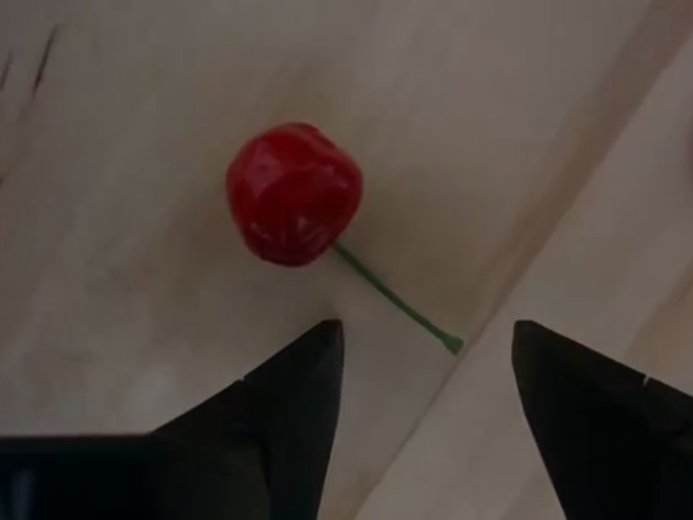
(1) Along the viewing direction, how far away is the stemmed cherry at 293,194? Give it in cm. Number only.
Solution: 7.5
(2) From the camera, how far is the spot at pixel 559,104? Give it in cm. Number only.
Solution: 9.9
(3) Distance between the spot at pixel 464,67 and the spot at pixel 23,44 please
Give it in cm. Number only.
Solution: 7.7
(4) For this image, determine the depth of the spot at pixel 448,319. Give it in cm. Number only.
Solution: 11.1
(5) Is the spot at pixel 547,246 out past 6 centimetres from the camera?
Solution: Yes
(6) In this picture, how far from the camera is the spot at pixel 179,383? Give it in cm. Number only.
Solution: 10.3
